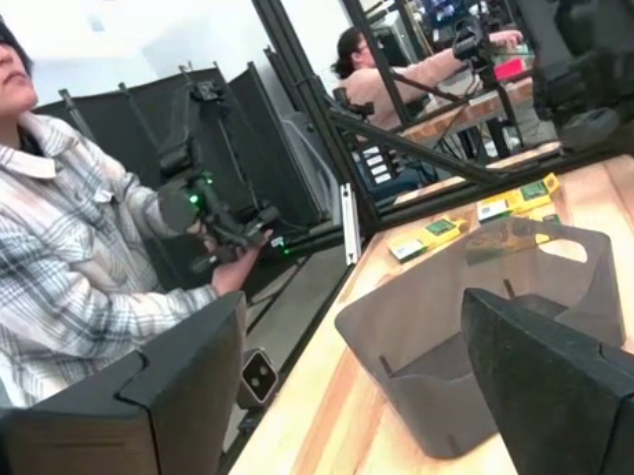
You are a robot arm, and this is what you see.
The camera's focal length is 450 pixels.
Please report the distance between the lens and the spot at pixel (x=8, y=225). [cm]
62.7 centimeters.

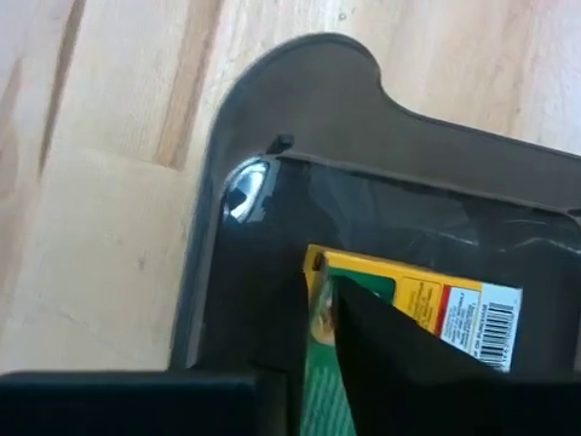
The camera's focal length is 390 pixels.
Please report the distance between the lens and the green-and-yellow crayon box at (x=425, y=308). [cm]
12.3 centimeters.

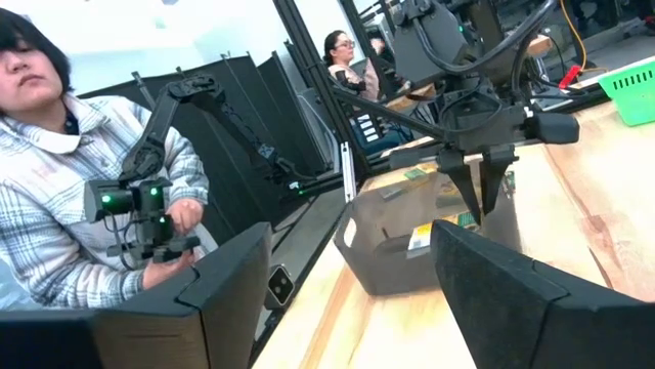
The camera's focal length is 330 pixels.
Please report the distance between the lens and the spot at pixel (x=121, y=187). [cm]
56.0 centimeters.

